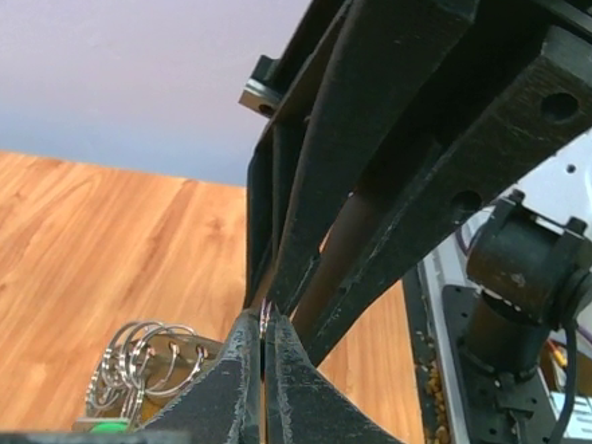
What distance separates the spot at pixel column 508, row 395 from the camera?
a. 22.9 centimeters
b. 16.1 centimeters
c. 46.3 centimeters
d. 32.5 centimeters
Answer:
c
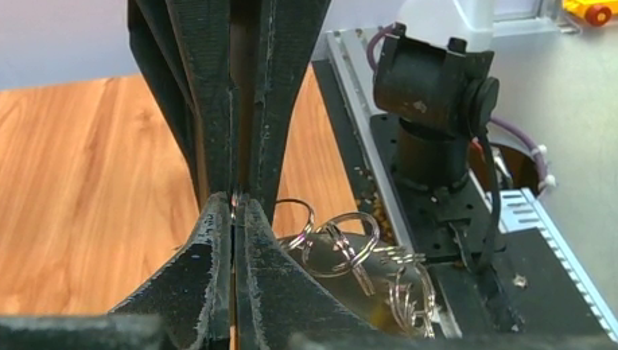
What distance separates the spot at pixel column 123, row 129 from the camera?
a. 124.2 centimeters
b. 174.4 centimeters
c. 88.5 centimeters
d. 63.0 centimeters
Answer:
d
